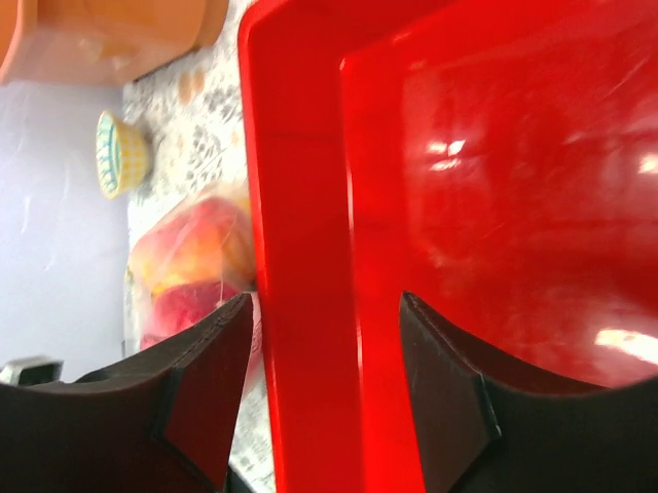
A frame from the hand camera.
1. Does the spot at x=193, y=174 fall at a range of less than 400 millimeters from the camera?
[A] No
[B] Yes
[A] No
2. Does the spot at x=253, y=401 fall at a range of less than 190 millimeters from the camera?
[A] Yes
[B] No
[B] No
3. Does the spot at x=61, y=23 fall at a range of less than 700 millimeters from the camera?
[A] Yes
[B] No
[A] Yes
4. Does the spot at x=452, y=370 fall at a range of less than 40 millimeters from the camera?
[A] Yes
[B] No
[B] No
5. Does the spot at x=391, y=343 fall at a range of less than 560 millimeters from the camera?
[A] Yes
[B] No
[A] Yes
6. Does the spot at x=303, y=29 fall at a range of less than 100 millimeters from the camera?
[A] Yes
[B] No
[B] No
